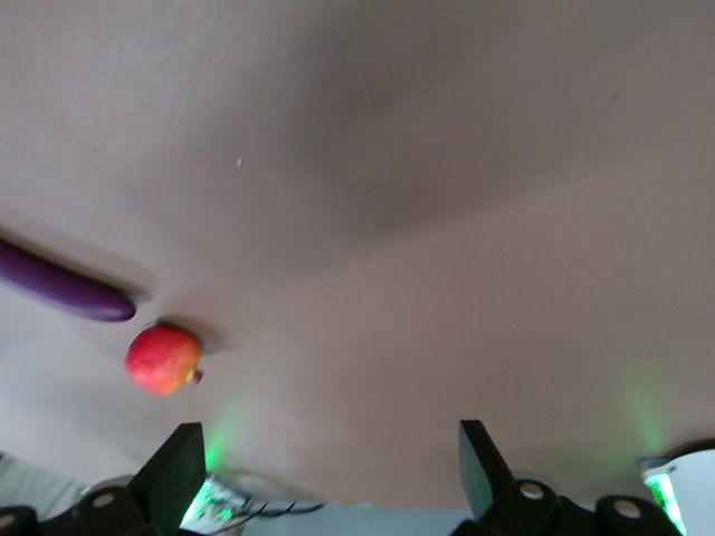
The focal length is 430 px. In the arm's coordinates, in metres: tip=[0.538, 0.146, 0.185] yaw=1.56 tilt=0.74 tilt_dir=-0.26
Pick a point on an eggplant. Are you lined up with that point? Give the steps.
Eggplant: pixel (62, 288)
Spot straight below the gripper: (402, 158)
Error right in the image ≈ -0.337 m
Error up in the image ≈ -0.177 m
Image right, in the arm's axes = (cos(yaw), sin(yaw)) = (cos(1.56), sin(1.56)) = (0.011, 1.000)
Image up, in the arm's axes = (-sin(yaw), cos(yaw)) = (-1.000, 0.011)
Move = error right × image right + error up × image up = -0.337 × (0.011, 1.000) + (-0.177) × (-1.000, 0.011) = (0.173, -0.339) m
New position = tip + move = (0.538, 0.146) + (0.173, -0.339) = (0.711, -0.193) m
Distance to move = √(0.173² + (-0.339)²) = 0.381 m
Lined up (within 0.02 m)? 0.381 ≥ 0.02, so no
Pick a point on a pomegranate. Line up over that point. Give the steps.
Pomegranate: pixel (163, 357)
Spot straight below the gripper: (402, 158)
Error right in the image ≈ -0.243 m
Error up in the image ≈ -0.257 m
Image right, in the arm's axes = (cos(yaw), sin(yaw)) = (cos(1.56), sin(1.56)) = (0.011, 1.000)
Image up, in the arm's axes = (-sin(yaw), cos(yaw)) = (-1.000, 0.011)
Move = error right × image right + error up × image up = -0.243 × (0.011, 1.000) + (-0.257) × (-1.000, 0.011) = (0.254, -0.246) m
New position = tip + move = (0.538, 0.146) + (0.254, -0.246) = (0.792, -0.100) m
Distance to move = √(0.254² + (-0.246)²) = 0.354 m
Lined up already (within 0.02 m)? 0.354 ≥ 0.02, so no
